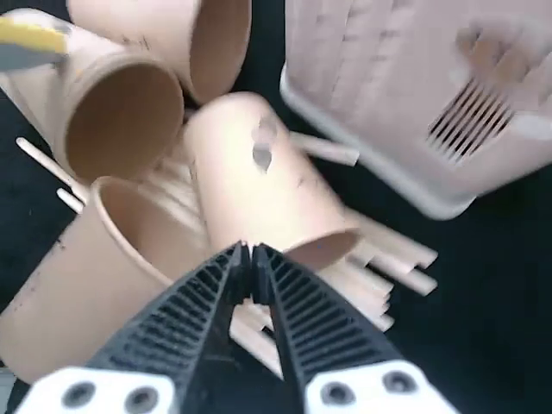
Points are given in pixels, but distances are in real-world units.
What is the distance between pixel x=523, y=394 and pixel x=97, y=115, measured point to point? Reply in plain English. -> I get 28.2 centimeters.
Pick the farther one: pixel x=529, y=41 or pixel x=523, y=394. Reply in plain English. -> I think pixel x=523, y=394.
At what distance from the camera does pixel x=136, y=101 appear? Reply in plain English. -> 22.4 centimeters.
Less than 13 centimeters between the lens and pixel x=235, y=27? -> no
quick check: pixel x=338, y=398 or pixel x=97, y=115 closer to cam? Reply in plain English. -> pixel x=338, y=398
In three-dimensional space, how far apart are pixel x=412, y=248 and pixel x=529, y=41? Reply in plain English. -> About 13.7 centimeters, straight-line.
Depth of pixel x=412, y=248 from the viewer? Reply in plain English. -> I'd estimate 23.2 centimeters.
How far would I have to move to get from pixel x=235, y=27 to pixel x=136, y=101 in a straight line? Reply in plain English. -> Roughly 8.1 centimeters.
